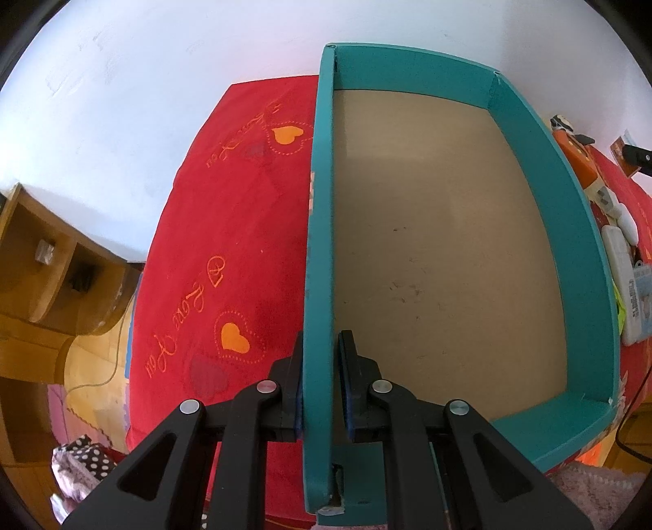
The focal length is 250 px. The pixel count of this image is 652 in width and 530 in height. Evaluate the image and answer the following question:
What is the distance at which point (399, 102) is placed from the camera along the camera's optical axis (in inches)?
7.39

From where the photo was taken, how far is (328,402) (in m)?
0.074

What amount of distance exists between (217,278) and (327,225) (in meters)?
0.091

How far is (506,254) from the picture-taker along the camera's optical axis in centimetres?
13.6

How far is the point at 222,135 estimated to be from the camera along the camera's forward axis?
190 mm

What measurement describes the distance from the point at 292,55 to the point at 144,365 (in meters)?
0.392

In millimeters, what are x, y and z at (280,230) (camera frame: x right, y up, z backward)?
(-27, 25, -156)

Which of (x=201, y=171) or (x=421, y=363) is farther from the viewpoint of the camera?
(x=201, y=171)

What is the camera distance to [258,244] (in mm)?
155

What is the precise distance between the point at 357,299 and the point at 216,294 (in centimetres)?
8.6

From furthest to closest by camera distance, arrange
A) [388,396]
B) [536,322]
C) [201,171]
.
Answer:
[201,171]
[536,322]
[388,396]

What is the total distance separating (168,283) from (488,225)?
225mm

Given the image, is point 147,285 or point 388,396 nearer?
point 388,396

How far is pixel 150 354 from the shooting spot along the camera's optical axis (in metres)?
0.136

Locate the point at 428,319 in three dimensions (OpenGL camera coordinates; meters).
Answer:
(0.057, -0.027, -0.128)

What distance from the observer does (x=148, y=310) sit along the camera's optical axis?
14.5cm

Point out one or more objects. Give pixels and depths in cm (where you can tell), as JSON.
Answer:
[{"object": "bare teal box", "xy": [546, 195]}, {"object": "red bedspread", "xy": [228, 252], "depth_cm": 15.5}, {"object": "polka-dot cloth", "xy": [81, 456]}, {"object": "teal box wall", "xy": [318, 285], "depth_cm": 8.9}]

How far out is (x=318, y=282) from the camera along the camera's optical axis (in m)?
0.089
